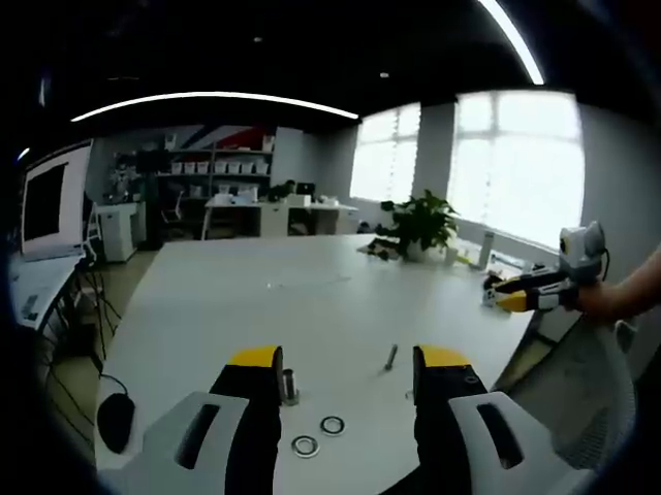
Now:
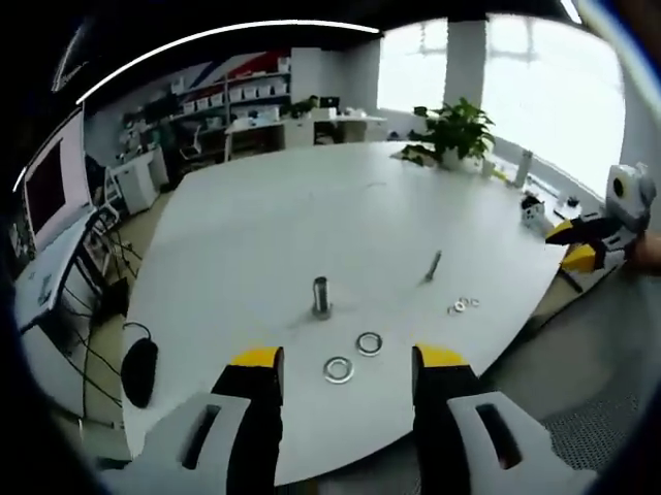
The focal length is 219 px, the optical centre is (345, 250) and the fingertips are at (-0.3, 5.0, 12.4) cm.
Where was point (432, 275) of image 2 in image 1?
[390, 365]
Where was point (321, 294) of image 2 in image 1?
[288, 383]
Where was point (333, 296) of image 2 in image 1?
[298, 384]
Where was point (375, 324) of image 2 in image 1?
[337, 409]
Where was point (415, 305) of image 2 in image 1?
[374, 392]
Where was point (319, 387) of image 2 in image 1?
[290, 460]
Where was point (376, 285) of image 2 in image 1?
[338, 375]
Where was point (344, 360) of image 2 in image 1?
[310, 438]
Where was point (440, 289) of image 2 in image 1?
[398, 376]
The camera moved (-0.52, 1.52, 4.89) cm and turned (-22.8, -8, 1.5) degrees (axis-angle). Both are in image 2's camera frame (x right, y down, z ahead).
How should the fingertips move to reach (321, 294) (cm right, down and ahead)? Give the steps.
In image 1: (288, 383)
Lens distortion: too large to triangulate
Depth by eye ≈ 26.5 cm
Right of the camera = (x − centre x) × depth / focal length = (321 − 345) × 26.5 / 219 = -2.9 cm
Down from the camera = (y − centre y) × depth / focal length = (294 − 250) × 26.5 / 219 = 5.3 cm
From the fingertips = (right, down, depth) − fingertips = (-2.9, 5.3, 26.5) − (-0.3, 5.0, 12.4) = (-2.6, 0.3, 14.1) cm
Between the fingers? no
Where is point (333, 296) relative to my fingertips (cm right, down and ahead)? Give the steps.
In image 1: (298, 384)
Lens distortion: too large to triangulate
Depth by eye ≈ 32.4 cm
Right of the camera = (x − centre x) × depth / focal length = (333 − 345) × 32.4 / 219 = -1.8 cm
Down from the camera = (y − centre y) × depth / focal length = (296 − 250) × 32.4 / 219 = 6.8 cm
From the fingertips = (right, down, depth) − fingertips = (-1.8, 6.8, 32.4) − (-0.3, 5.0, 12.4) = (-1.5, 1.8, 20.0) cm
Between the fingers? no
